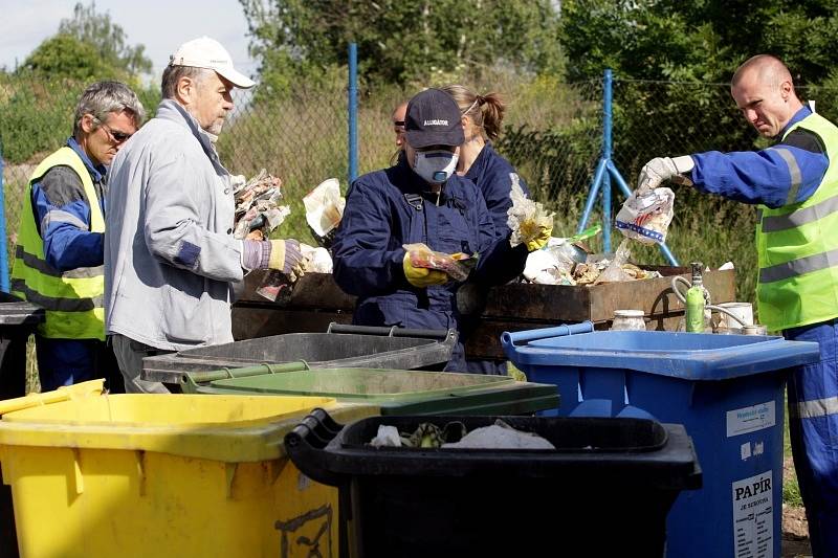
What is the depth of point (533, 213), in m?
4.133
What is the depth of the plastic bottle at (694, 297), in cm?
427.0
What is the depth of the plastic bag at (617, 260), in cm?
548.4
